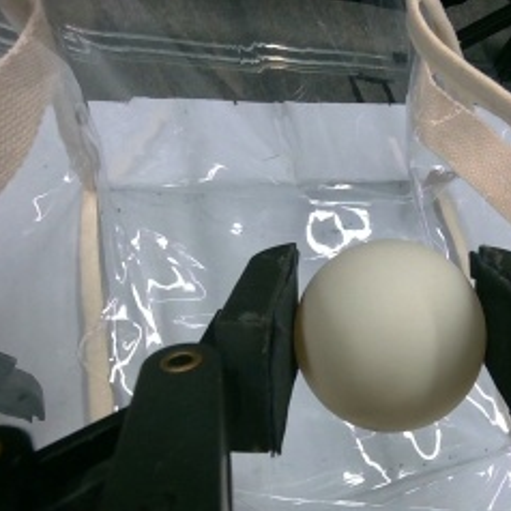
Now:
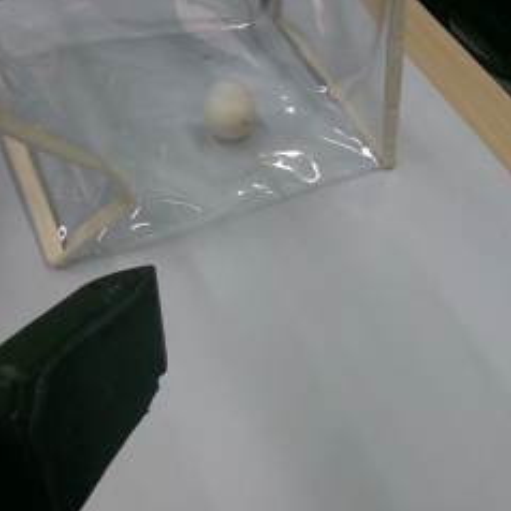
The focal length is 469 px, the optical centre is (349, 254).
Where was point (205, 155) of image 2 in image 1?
[315, 397]
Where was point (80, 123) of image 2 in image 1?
[179, 316]
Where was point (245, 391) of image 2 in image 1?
out of view
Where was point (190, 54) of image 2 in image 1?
[323, 222]
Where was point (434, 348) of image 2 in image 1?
out of view
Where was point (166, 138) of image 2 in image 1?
hidden
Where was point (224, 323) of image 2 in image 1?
out of view
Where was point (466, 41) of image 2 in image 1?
out of view
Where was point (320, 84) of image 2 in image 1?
hidden
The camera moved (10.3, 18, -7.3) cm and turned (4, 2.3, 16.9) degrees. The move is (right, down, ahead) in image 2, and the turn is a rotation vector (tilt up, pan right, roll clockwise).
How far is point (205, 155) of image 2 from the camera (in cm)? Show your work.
Same point in image 1: (315, 397)
Lens distortion: small
With the camera's turn undone = (315, 397) rotated by (-4, -2.3, -16.9) degrees = (344, 440)
Shift in y = 440 - 155 = 285 px
Pixels from centre = 440 - 254 = 186 px
Depth = (focal length × move down - pixels from centre × move ahead) / shift = (469 × 18 - 186 × (-7.3)) / 285 = (8442 - (-1357.8)) / 285 = 9799.8 / 285 = 34.4 cm
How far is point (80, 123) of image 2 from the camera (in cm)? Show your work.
Same point in image 1: (179, 316)
Lens distortion: small
With the camera's turn undone = (179, 316) rotated by (-4, -2.3, -16.9) degrees = (186, 402)
Shift in y = 402 - 123 = 279 px
Pixels from centre = 402 - 254 = 148 px
Depth = (focal length × move down - pixels from centre × move ahead) / shift = (469 × 18 - 148 × (-7.3)) / 279 = (8442 - (-1080.4)) / 279 = 9522.4 / 279 = 34.1 cm
